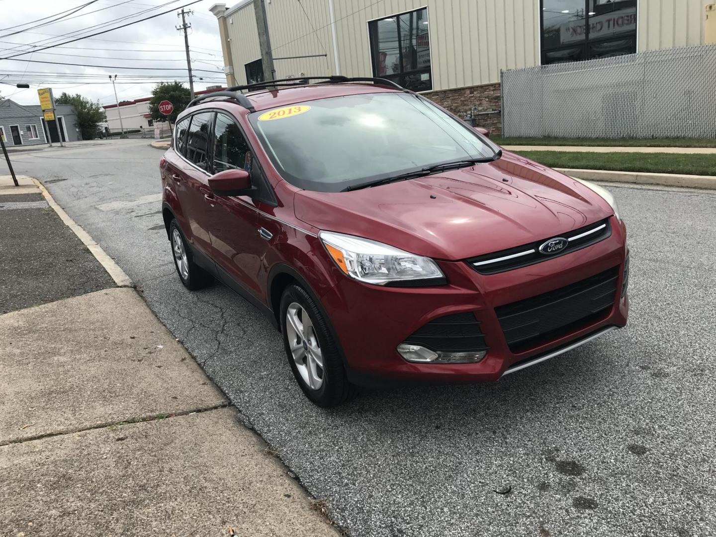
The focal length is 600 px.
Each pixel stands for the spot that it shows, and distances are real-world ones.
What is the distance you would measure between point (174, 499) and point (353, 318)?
3.83ft

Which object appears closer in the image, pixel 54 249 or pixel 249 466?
pixel 249 466

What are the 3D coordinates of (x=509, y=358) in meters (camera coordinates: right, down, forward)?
(0.72, 0.43, 2.85)

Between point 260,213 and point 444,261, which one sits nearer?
point 444,261

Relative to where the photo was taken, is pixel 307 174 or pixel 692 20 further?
pixel 692 20

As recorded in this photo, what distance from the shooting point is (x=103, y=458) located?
311 centimetres

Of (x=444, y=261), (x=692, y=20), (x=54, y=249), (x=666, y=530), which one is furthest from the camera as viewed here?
(x=692, y=20)

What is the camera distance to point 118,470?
9.80ft

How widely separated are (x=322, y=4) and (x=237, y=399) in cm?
2444

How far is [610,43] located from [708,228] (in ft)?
40.0

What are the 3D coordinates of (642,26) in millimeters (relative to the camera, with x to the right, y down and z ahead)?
(7444, -6337, 15734)

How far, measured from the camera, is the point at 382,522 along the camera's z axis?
2.54m

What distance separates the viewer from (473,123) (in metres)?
18.7

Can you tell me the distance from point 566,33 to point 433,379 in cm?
1740

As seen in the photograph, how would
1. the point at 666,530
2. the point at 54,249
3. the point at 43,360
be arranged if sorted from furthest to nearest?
the point at 54,249, the point at 43,360, the point at 666,530

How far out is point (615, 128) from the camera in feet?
52.6

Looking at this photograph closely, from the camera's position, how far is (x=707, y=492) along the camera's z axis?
2.48m

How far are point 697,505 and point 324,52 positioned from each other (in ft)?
85.2

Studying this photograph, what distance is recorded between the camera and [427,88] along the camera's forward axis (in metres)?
22.2

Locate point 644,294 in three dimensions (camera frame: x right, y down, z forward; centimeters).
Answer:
(225, 20, 473)

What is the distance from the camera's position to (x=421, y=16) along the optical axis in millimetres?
21328

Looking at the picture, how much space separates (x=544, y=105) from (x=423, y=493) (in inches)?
670

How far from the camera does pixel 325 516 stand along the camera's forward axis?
8.55ft
